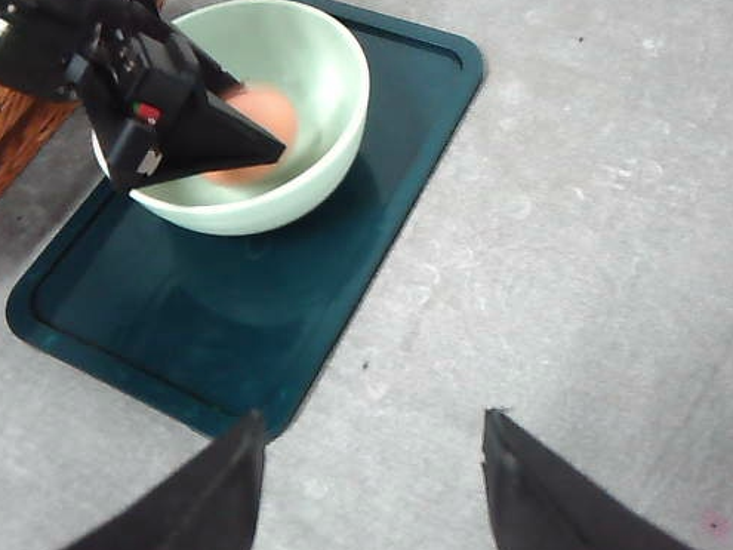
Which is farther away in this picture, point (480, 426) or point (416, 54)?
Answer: point (416, 54)
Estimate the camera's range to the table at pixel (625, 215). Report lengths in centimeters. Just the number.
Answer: 34.1
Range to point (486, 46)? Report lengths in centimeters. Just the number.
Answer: 40.5
